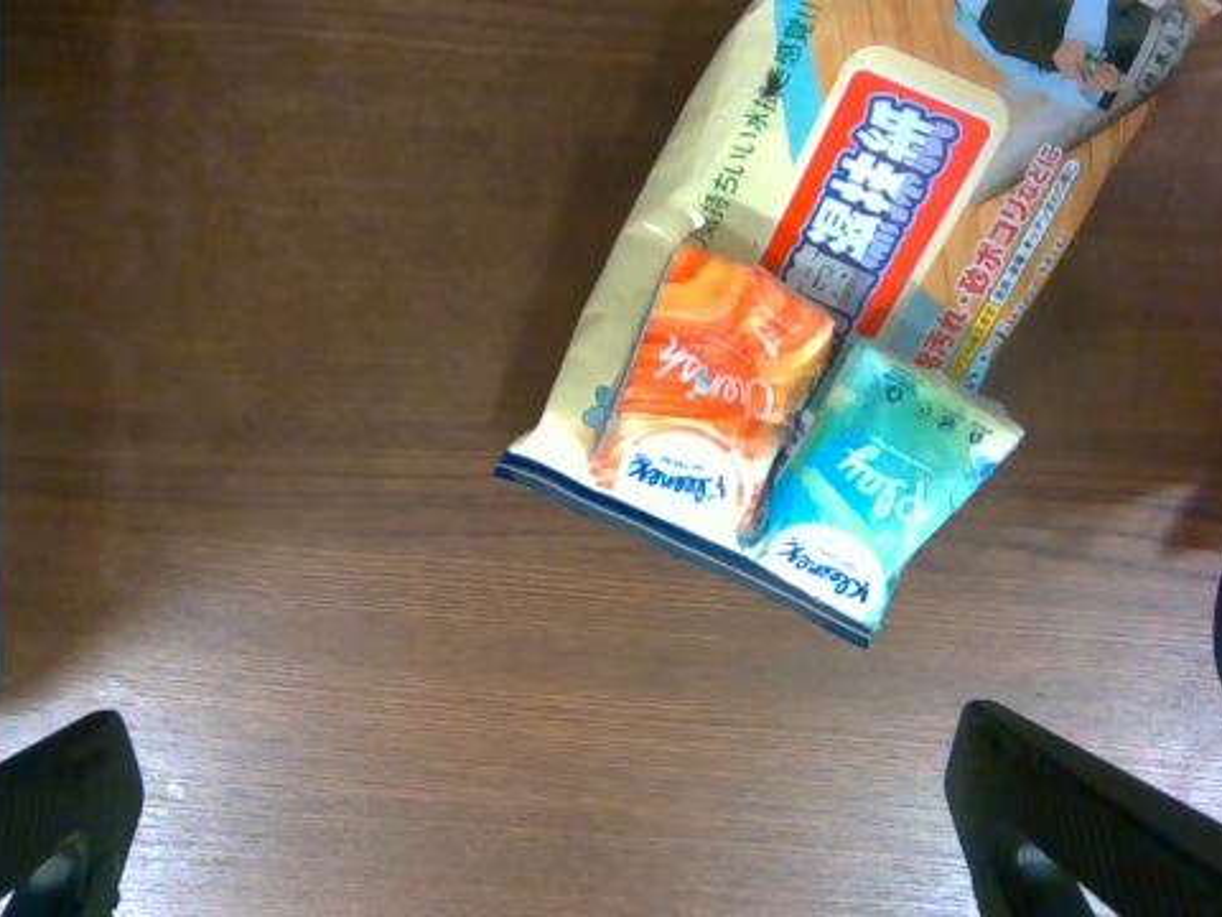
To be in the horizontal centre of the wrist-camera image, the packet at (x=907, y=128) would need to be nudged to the left.
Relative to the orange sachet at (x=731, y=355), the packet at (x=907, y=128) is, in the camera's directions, 2 in to the right, 3 in up and 0 in forward.
